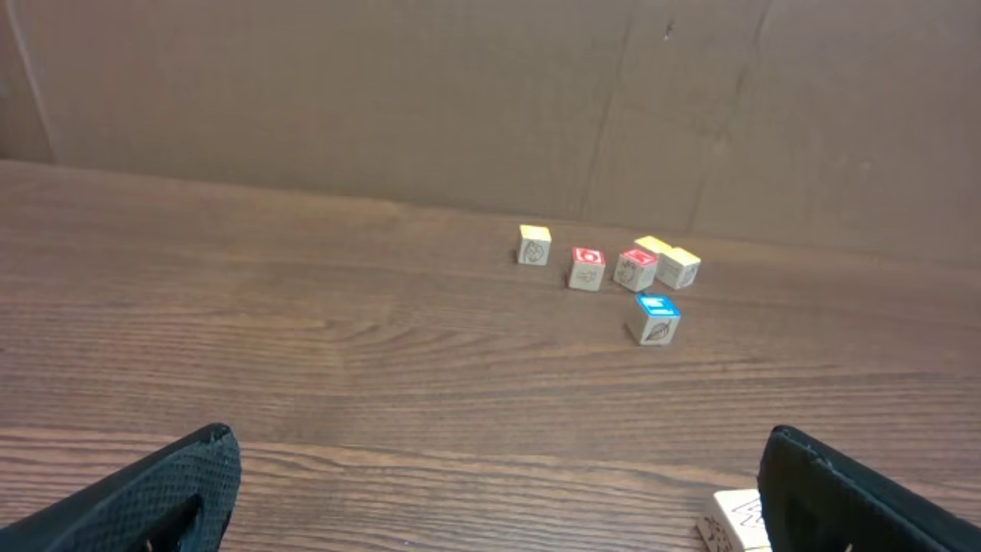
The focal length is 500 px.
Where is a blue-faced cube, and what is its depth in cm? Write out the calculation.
Pixel: (652, 321)
Edges: (627, 319), (678, 319)
Apparent size = 678 - 627 = 51 px
True size ~ 4.2 cm
Distance from the camera = focal length * true size / apparent size = 500 * 4.2 / 51 = 41.2 cm
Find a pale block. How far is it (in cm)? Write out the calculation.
Pixel: (587, 258)
Edges: (584, 288), (590, 250)
Apparent size = sqrt((590 - 584)**2 + (288 - 250)**2) = 38 px
True size ~ 3.7 cm
Distance from the camera = focal length * true size / apparent size = 500 * 3.7 / 38 = 48.7 cm
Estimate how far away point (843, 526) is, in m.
0.068
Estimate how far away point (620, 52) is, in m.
0.538
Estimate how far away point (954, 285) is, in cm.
61.6
